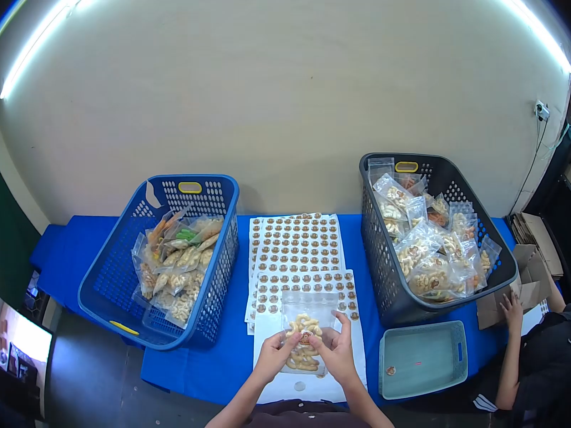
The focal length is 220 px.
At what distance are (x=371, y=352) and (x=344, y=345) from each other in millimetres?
366

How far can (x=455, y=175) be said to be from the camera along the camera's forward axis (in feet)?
2.13

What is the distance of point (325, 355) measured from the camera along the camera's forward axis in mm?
313

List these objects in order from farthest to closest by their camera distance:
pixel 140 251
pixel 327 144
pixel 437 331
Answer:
1. pixel 327 144
2. pixel 140 251
3. pixel 437 331

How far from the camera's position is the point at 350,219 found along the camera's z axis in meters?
0.95

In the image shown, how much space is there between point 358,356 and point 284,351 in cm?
37.6

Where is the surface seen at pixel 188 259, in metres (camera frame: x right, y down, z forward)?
(-0.362, 0.171, 0.747)

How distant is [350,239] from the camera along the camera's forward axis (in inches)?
34.40

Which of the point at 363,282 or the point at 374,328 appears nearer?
the point at 374,328

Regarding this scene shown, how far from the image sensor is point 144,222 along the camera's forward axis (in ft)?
2.38

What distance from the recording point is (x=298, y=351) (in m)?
0.34

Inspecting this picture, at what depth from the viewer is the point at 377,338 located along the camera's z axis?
58.5 cm

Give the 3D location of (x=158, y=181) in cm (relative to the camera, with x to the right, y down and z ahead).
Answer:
(-49.1, -12.7, 73.8)

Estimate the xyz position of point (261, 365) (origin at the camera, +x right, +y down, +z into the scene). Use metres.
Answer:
(-0.042, 0.268, 0.318)

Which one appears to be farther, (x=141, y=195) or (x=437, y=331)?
(x=141, y=195)

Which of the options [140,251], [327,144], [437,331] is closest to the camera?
[437,331]

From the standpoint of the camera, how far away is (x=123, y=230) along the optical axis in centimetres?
62.4

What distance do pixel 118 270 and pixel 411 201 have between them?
3.254ft

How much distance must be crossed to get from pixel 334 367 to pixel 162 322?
63.7cm

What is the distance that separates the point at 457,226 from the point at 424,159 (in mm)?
287

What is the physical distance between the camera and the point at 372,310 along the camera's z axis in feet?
2.17

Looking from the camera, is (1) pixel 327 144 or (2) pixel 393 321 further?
(1) pixel 327 144

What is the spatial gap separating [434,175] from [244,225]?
85.3 cm
